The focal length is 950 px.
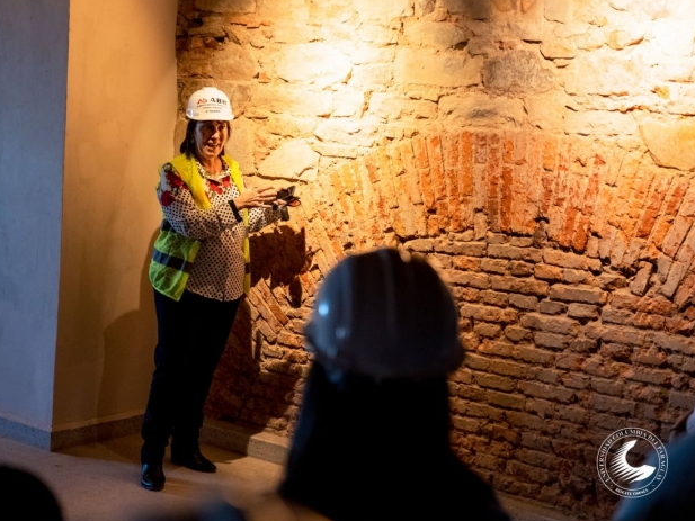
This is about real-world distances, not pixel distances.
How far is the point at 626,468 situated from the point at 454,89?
1.86 metres

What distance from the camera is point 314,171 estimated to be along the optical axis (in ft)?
16.1

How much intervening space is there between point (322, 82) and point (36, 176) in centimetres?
154

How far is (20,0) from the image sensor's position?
4.86 metres

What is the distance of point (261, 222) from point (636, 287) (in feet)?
6.03

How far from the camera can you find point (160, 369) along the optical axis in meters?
4.57

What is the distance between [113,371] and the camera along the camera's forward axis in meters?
5.20

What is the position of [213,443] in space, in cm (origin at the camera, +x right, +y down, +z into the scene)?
(-74, 102, 528)

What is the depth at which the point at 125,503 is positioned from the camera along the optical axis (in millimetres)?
4283

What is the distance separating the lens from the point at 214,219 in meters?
4.47

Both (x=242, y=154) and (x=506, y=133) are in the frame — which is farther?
(x=242, y=154)

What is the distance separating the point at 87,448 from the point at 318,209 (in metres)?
1.76

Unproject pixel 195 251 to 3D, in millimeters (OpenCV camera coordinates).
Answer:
(-721, -43, 4502)

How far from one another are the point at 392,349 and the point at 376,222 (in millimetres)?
3115

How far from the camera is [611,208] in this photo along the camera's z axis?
4.05 m

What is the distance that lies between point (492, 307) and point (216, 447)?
183cm

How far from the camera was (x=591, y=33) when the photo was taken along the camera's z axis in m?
4.08

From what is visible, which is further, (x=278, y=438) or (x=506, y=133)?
(x=278, y=438)

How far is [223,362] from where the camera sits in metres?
5.29

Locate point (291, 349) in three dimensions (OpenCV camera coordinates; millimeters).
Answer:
(-299, 472, 5057)
